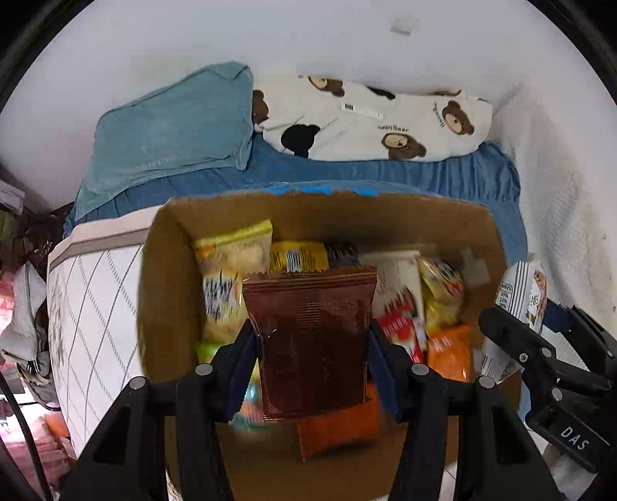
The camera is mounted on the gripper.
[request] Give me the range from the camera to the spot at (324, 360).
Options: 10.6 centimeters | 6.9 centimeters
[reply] 10.6 centimeters
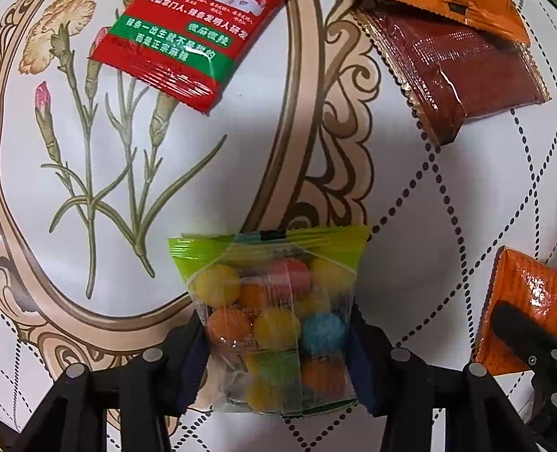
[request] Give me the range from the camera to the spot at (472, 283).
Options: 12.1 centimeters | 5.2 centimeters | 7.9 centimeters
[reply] 12.1 centimeters
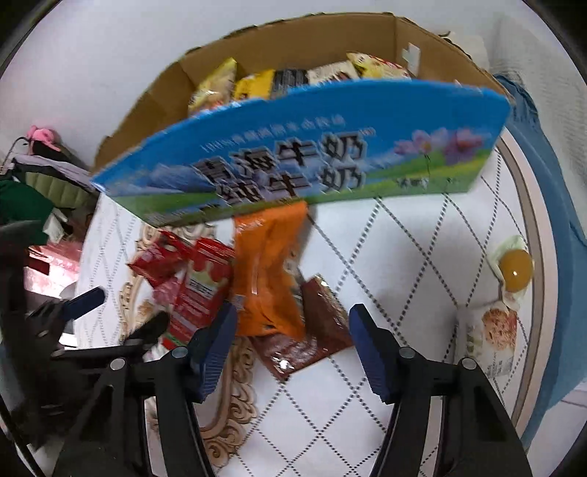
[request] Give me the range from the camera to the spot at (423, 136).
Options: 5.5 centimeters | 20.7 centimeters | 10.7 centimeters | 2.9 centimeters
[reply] 10.7 centimeters
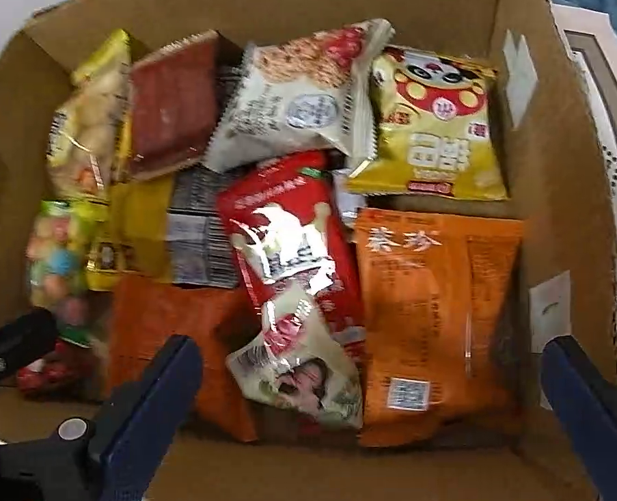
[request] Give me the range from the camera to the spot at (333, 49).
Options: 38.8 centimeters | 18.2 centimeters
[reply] 18.2 centimeters
